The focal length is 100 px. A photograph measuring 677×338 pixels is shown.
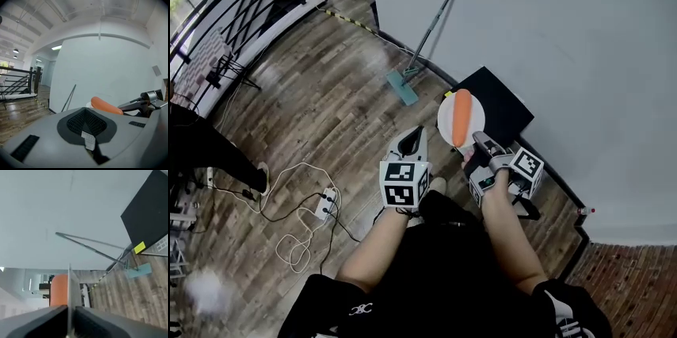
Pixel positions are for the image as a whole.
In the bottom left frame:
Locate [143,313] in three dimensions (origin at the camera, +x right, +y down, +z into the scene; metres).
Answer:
(0.669, 0.638, 0.949)

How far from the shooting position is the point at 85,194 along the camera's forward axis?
0.613 m

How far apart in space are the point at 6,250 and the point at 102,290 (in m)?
1.667

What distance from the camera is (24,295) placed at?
365.7cm

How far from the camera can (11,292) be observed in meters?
2.487

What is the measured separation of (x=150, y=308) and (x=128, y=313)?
1.183 ft

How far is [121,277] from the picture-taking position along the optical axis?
4.587 feet

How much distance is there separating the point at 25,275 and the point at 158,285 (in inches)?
196.82

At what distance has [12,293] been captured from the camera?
2603 mm

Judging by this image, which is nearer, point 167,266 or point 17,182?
point 17,182

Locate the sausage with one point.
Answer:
(58, 286)

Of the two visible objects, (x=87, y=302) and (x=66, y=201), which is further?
(x=87, y=302)

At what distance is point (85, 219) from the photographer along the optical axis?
0.777 meters

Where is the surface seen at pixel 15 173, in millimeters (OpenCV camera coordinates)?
(-369, -458, 410)

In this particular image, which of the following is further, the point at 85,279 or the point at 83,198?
the point at 85,279

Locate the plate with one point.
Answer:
(69, 295)

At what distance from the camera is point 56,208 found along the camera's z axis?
655 mm

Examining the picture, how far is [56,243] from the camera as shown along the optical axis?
0.960 m

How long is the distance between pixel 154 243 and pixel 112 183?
0.438 m
